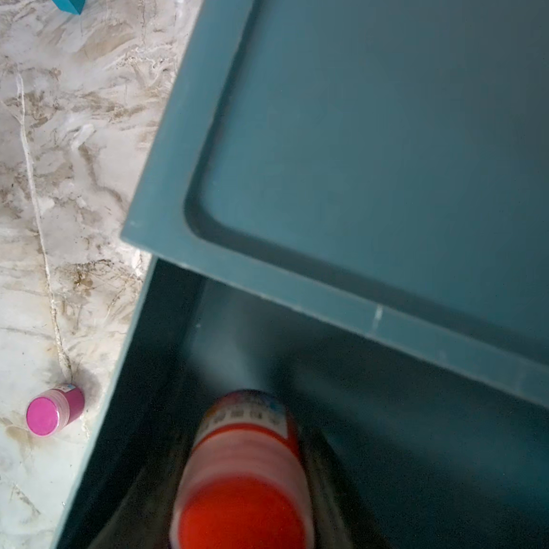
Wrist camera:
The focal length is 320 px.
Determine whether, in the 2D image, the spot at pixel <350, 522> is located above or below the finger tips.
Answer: Below
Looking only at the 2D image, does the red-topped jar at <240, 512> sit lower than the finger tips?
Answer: Yes
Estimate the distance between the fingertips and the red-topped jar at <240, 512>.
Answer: Approximately 3.0 centimetres
